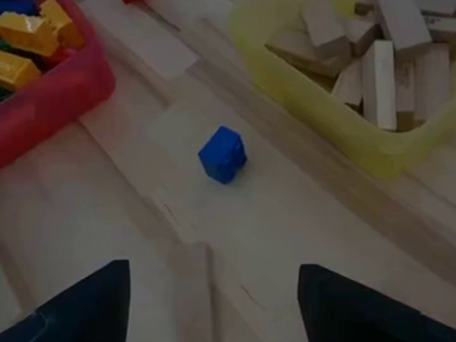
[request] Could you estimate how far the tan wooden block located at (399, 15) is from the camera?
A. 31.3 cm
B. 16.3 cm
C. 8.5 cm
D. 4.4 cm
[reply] A.
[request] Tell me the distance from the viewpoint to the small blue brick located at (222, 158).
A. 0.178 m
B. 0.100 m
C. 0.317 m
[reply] C.
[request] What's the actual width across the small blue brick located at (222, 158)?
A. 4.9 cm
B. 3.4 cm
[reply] B.
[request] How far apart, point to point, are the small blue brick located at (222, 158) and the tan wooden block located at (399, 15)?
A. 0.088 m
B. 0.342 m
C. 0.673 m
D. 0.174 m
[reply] D.
